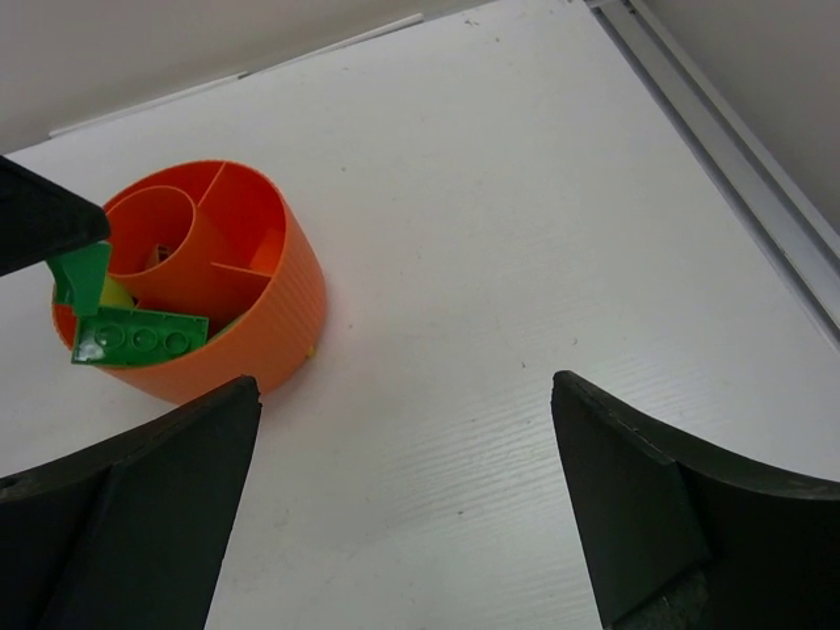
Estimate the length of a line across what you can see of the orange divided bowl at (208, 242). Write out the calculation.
True size ≈ 11.7 cm
Edges: (120, 282), (323, 282)
Size in pixels = 323 − 120 = 203 px
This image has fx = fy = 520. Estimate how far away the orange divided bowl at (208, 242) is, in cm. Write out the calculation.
Distance from the camera = focal length × true size / size in pixels = 520 × 11.7 / 203 = 30.0 cm
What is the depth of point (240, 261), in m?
0.333
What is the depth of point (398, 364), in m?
0.351
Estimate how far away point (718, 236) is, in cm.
35.5
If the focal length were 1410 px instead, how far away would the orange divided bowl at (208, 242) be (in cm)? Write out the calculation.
Distance from the camera = focal length × true size / size in pixels = 1410 × 11.7 / 203 = 81.3 cm
